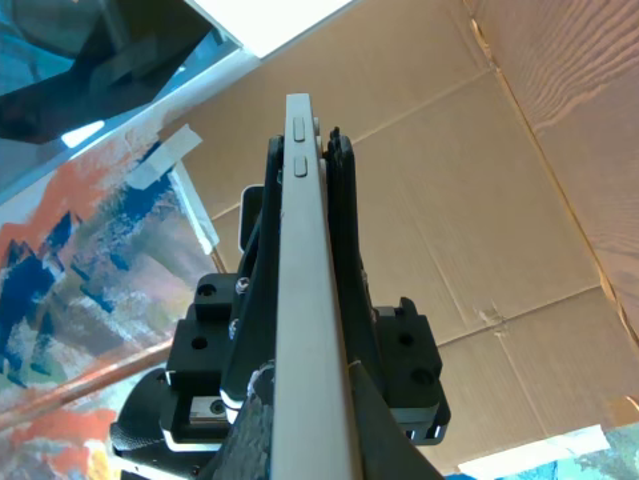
depth to the spot at 55,454	98.0 cm.
which nearer the spot at 602,63 vs the spot at 69,96	The spot at 602,63.
lens-to-spot at 108,74 distance	76.9 cm.
Distance (the spot at 602,63, the spot at 551,288)	39.7 cm.
the spot at 1,180 observed depth	93.8 cm.
lens-to-spot at 400,22 distance	70.5 cm.
